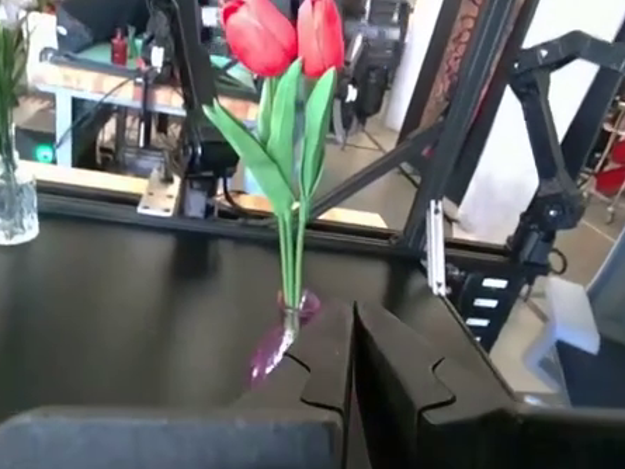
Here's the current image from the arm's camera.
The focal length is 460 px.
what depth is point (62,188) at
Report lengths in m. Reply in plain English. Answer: The image puts point (62,188) at a depth of 0.693 m.
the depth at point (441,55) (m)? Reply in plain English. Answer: Point (441,55) appears at a camera distance of 3.865 m.
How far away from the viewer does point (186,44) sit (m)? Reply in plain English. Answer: Point (186,44) lies at roughly 0.611 m from the camera.
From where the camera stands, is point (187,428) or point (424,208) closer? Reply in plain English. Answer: Weighing point (187,428) against point (424,208) for camera distance, the nearer is point (187,428).
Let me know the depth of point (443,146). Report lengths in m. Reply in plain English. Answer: Point (443,146) sits 0.700 m from the camera.
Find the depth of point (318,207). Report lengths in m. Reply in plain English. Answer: From the lens, point (318,207) is about 0.712 m away.
